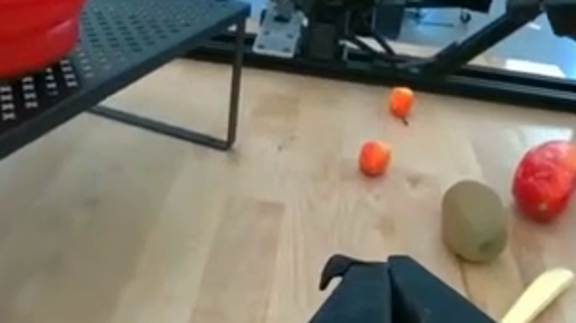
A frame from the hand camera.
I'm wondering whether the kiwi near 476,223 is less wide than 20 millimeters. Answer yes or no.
no

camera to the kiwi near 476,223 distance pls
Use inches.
18.4 inches

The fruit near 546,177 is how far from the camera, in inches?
20.9 inches

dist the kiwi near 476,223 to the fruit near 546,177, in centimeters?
10.6 centimeters

